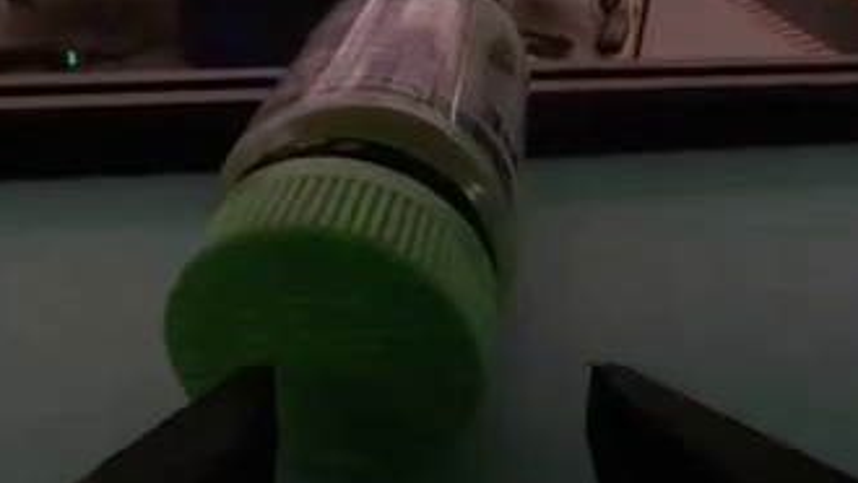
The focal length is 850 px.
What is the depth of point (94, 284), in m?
0.173
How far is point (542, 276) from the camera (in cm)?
18.2
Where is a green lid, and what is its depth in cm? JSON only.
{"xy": [336, 286], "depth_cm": 11.0}
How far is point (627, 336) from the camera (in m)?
0.166
